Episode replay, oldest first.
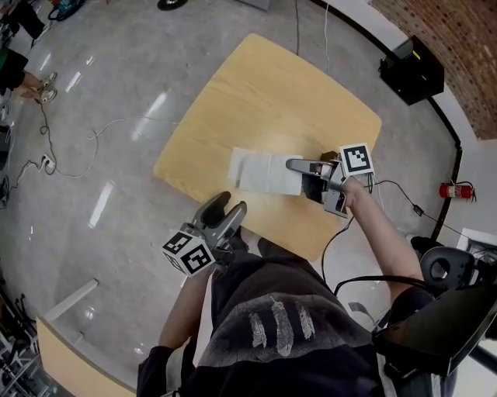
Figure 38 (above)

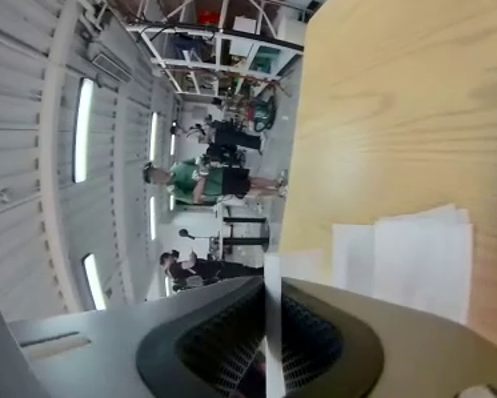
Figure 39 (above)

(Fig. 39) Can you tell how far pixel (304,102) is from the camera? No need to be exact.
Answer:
0.4 m.
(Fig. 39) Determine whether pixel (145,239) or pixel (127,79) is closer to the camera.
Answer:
Pixel (127,79).
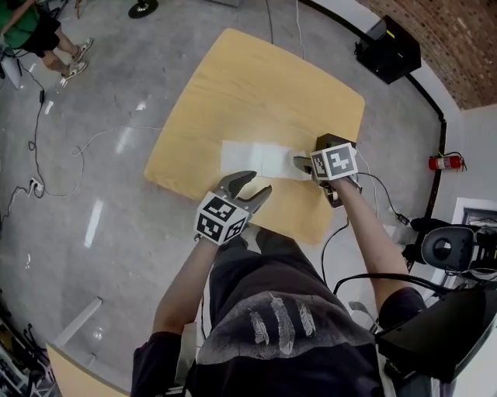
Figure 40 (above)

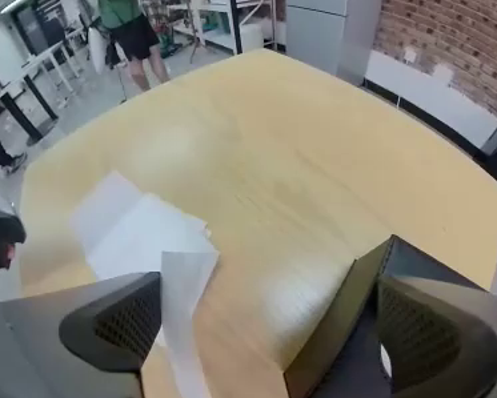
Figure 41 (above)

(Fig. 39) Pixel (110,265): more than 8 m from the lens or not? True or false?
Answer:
False.
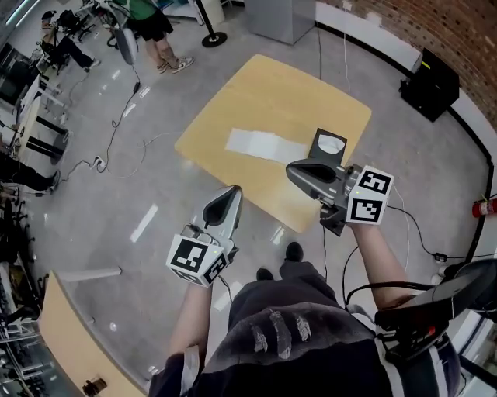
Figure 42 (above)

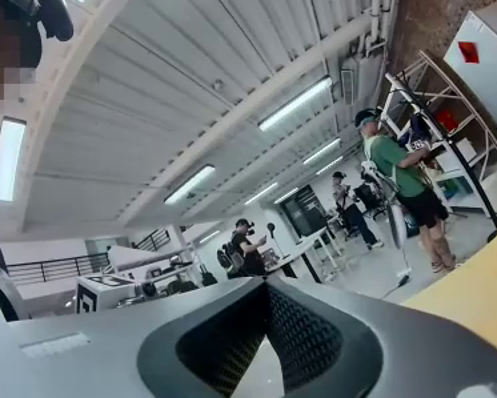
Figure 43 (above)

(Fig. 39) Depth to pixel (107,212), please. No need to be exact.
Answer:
3.5 m.
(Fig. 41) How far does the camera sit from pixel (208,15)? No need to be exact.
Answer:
2.3 m.
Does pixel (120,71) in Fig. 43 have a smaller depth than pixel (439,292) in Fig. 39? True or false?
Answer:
False.
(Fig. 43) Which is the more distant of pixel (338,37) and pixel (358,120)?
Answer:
Pixel (338,37).
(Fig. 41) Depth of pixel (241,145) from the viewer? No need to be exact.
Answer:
0.3 m.
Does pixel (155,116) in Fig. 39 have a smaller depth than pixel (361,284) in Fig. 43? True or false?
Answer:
False.
